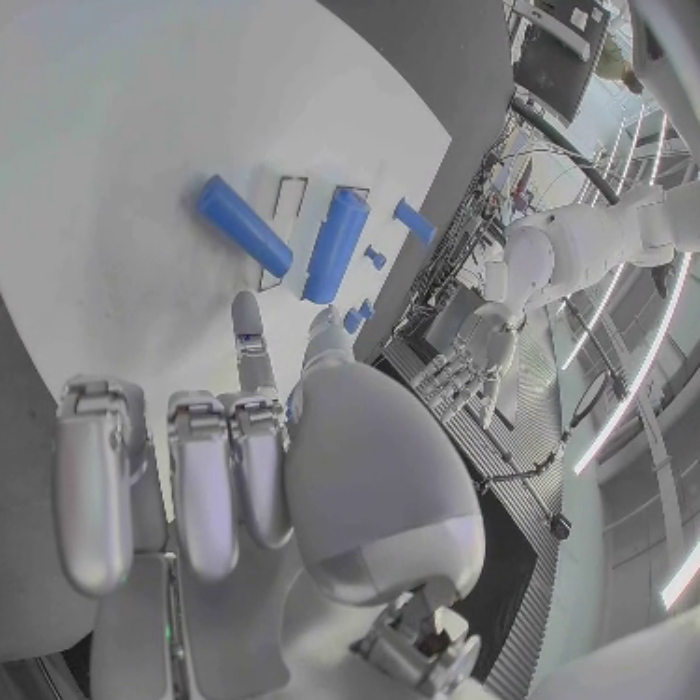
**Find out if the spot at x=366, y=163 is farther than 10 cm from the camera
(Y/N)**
Y

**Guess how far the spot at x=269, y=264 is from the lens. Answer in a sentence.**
Relative to the camera, the spot at x=269, y=264 sits at a depth of 11.9 cm.

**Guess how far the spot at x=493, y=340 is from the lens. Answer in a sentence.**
In this image, the depth of the spot at x=493, y=340 is roughly 38.6 cm.

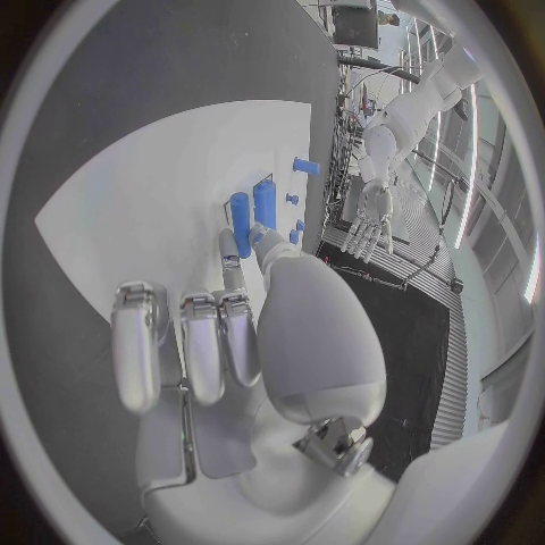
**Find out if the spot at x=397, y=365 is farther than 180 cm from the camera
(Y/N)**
N

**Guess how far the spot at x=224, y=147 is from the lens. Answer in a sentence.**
Relative to the camera, the spot at x=224, y=147 sits at a depth of 11.8 cm.

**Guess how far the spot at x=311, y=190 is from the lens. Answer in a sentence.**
In this image, the depth of the spot at x=311, y=190 is roughly 42.0 cm.

